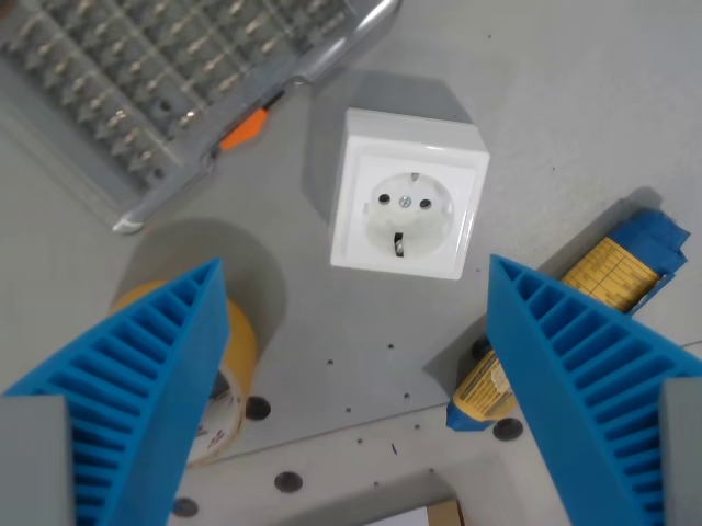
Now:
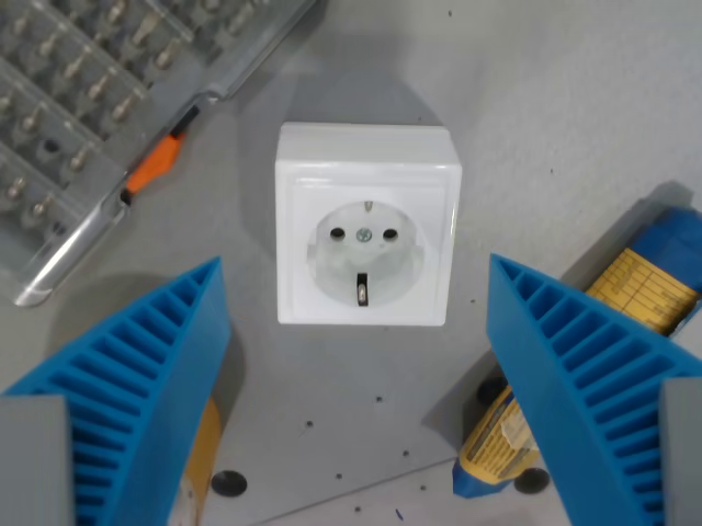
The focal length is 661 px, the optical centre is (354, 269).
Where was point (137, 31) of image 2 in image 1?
[250, 23]
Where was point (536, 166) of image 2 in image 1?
[542, 164]
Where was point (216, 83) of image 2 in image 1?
[304, 71]
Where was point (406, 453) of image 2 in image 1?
[406, 395]
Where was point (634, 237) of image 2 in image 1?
[613, 228]
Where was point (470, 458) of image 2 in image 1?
[462, 397]
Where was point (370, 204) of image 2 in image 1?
[416, 176]
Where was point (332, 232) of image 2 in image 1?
[380, 197]
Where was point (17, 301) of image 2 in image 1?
[113, 229]
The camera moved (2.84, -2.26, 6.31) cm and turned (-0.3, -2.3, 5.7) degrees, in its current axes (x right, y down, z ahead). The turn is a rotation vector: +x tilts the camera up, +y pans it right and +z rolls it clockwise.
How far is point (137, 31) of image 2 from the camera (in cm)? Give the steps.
Same point in image 1: (250, 23)
Lens distortion: small
Corrected for the turn = (250, 23) rotated by (0.3, 2.3, -5.7) degrees = (253, 31)
Shift in x = 253 - 137 = 116 px
Pixels from centre = 253 - 354 = -101 px
Depth = (focal length · move right - pixels from centre · move ahead) / shift = (661 · 2.84 - (-101) · 6.31) / 116 = (1877.24 - (-637.31)) / 116 = 2514.55 / 116 = 21.7 cm
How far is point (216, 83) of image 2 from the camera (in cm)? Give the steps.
Same point in image 1: (304, 71)
Lens distortion: small
Corrected for the turn = (304, 71) rotated by (0.3, 2.3, -5.7) degrees = (311, 72)
Shift in x = 311 - 216 = 95 px
Pixels from centre = 311 - 354 = -43 px
Depth = (focal length · move right - pixels from centre · move ahead) / shift = (661 · 2.84 - (-43) · 6.31) / 95 = (1877.24 - (-271.33)) / 95 = 2148.57 / 95 = 22.6 cm
